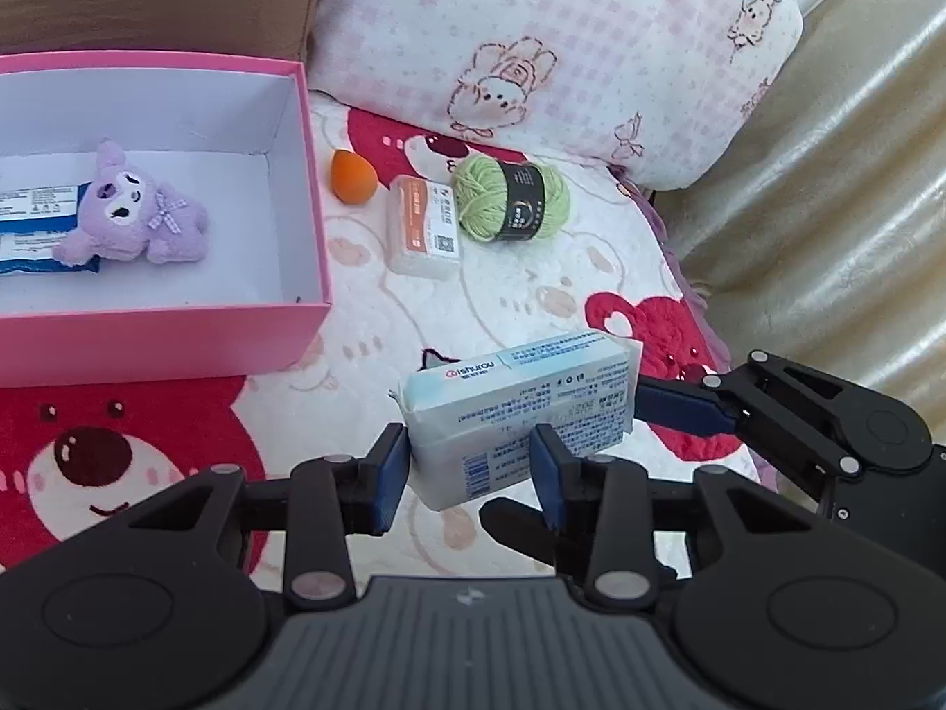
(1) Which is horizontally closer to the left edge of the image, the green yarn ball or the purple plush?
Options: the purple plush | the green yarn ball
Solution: the purple plush
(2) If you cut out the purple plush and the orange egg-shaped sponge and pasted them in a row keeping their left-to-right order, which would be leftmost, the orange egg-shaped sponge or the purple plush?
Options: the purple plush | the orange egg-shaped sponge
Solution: the purple plush
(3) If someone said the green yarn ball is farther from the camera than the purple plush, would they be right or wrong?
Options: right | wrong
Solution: right
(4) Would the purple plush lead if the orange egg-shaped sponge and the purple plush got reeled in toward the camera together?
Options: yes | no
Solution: yes
